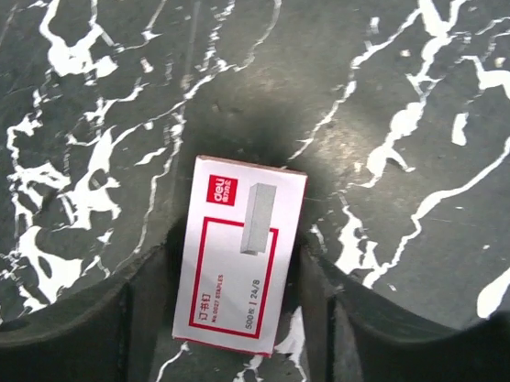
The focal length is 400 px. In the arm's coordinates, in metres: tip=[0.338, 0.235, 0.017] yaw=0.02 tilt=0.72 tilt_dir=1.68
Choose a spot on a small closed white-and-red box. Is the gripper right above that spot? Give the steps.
Small closed white-and-red box: pixel (240, 249)
Where the gripper would land: (231, 254)
Error right in the picture ≈ 0.004 m
Error up in the picture ≈ 0.004 m
Picture right, in the arm's axes = (cos(yaw), sin(yaw)) = (cos(0.02), sin(0.02)) = (1.000, 0.020)
Picture up, in the arm's axes = (-sin(yaw), cos(yaw)) = (-0.020, 1.000)
Move = error right × picture right + error up × picture up = 0.004 × (1.000, 0.020) + 0.004 × (-0.020, 1.000) = (0.004, 0.004) m
New position = tip + move = (0.338, 0.235) + (0.004, 0.004) = (0.342, 0.239) m
Length of the move = √(0.004² + 0.004²) = 0.006 m
Lined up (within 0.02 m)? 0.006 < 0.02, so yes
